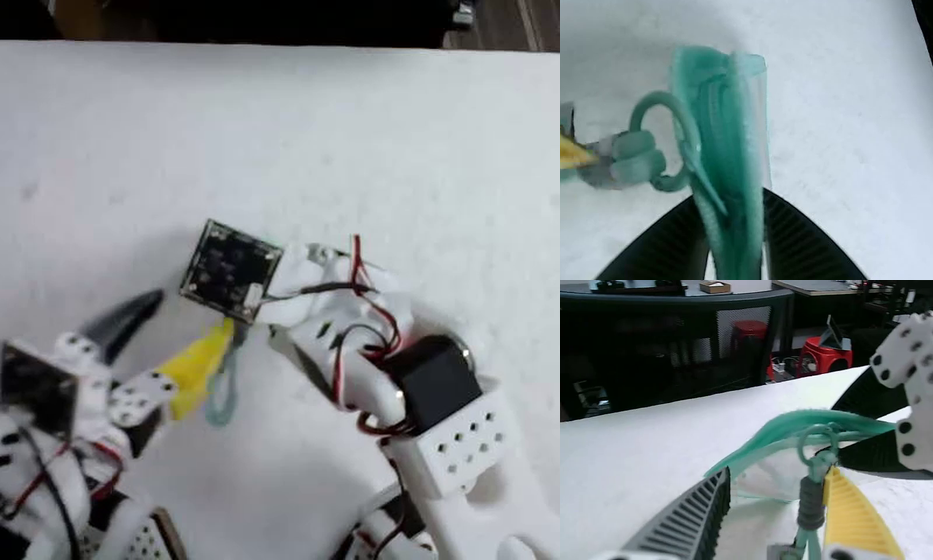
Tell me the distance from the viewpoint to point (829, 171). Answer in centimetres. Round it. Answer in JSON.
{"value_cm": 36}
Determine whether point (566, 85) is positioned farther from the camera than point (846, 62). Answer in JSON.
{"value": false}
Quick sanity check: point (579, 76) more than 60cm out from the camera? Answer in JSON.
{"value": false}
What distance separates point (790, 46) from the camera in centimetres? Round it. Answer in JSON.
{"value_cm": 38}
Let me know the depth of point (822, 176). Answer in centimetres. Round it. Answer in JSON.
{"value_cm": 36}
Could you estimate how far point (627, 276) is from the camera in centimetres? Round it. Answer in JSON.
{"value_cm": 9}
